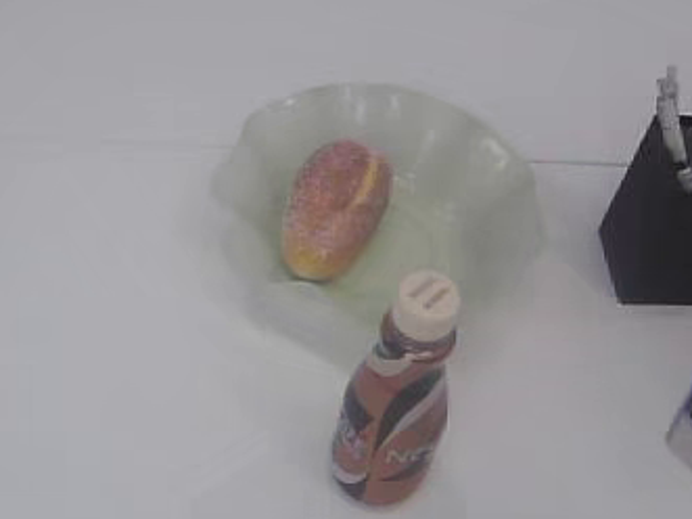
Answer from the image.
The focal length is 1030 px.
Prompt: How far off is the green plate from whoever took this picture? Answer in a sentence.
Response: As far as I can tell, the green plate is 73.0 cm from the camera.

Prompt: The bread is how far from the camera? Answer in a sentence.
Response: The distance from the camera to the bread is 66.0 cm.

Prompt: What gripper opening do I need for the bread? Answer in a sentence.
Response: From the image, the width of the bread is estimated at 5.8 cm.

